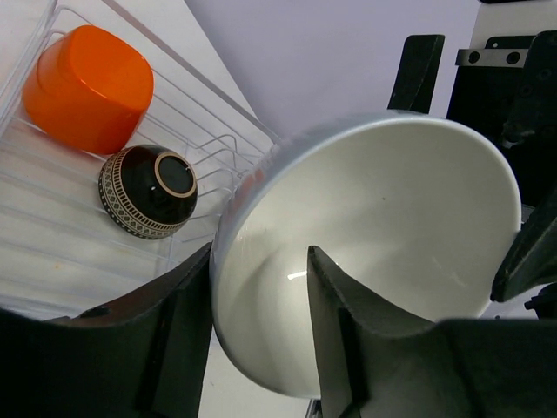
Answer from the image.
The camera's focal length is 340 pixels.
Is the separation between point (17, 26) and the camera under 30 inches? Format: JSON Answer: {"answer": true}
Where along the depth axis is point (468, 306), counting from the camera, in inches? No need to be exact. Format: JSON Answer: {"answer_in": 6}
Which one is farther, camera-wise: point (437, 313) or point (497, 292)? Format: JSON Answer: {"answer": "point (437, 313)"}
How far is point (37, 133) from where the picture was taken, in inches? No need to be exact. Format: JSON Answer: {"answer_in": 14}
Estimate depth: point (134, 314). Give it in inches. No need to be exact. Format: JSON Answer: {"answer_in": 3}
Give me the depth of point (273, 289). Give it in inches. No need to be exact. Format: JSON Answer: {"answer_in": 6}
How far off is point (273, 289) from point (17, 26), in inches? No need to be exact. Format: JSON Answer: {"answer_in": 17}
